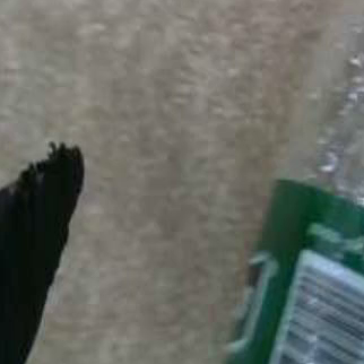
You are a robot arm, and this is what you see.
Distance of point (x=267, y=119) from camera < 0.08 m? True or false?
False.
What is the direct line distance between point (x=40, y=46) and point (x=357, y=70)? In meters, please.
About 0.116 m.
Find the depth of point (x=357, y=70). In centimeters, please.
About 13.6 cm.
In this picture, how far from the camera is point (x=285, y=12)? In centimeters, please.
About 18.4 cm.
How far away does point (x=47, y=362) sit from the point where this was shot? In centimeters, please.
About 20.2 cm.
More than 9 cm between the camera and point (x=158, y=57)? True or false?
True.
